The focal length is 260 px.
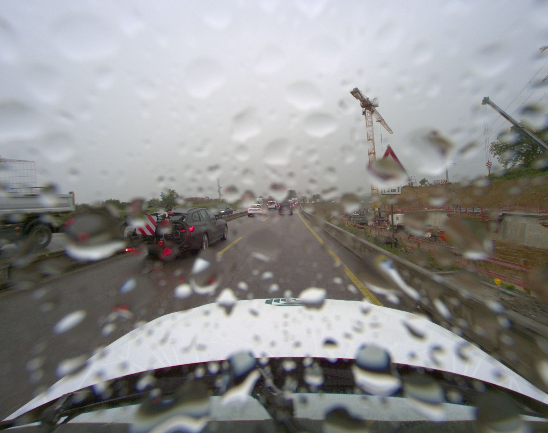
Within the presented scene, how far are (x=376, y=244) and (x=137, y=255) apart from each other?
18.3 feet

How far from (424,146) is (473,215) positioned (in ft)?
150

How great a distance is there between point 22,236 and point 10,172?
2.29 metres

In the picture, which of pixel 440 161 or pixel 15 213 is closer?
pixel 440 161

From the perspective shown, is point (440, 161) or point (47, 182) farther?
point (47, 182)

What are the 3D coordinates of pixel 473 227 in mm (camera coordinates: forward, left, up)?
(44054, -35137, -1809)

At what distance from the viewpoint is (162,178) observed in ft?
20.2

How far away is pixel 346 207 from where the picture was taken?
7.44 metres

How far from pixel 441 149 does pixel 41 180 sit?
13821 millimetres

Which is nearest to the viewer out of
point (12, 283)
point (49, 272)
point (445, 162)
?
point (12, 283)

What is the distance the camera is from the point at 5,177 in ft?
30.1

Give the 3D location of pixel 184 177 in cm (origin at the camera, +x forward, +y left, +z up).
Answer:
(632, 218, 95)

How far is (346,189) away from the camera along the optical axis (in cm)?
741

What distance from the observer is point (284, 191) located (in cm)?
3097

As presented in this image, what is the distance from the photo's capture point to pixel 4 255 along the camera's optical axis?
9.18m

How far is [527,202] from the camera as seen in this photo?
123 feet

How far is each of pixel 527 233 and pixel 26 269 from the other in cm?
4754

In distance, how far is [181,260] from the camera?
21.5 ft

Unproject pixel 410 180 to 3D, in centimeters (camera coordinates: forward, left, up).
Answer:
(710, -389, 102)

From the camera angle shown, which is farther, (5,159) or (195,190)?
(5,159)

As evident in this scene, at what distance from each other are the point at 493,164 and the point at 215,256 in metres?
33.6

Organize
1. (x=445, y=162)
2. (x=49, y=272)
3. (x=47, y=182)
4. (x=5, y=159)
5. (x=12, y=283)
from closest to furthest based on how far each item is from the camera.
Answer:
(x=12, y=283) < (x=49, y=272) < (x=445, y=162) < (x=5, y=159) < (x=47, y=182)

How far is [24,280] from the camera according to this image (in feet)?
18.1
